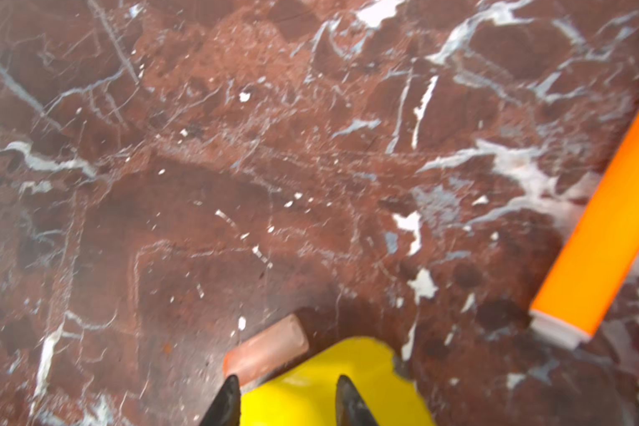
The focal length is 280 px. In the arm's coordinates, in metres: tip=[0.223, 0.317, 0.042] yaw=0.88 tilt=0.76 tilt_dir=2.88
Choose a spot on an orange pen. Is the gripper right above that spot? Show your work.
Orange pen: at (590, 269)
Spot straight below the gripper: (289, 380)
Gap right in the picture ≈ 0.096 m
Gap up in the picture ≈ 0.035 m
Picture right, in the arm's axes = (cos(yaw), sin(yaw)) = (cos(0.88), sin(0.88)) = (0.637, 0.771)
Picture up, in the arm's axes = (-sin(yaw), cos(yaw)) = (-0.771, 0.637)
Move = gap right · picture right + gap up · picture up = 0.096 · (0.637, 0.771) + 0.035 · (-0.771, 0.637) = (0.034, 0.096) m
New position = tip + move = (0.223, 0.317) + (0.034, 0.096) = (0.257, 0.413) m
Distance to move = √(0.034² + 0.096²) = 0.102 m
Lined up (within 0.02 m)? 0.102 ≥ 0.02, so no
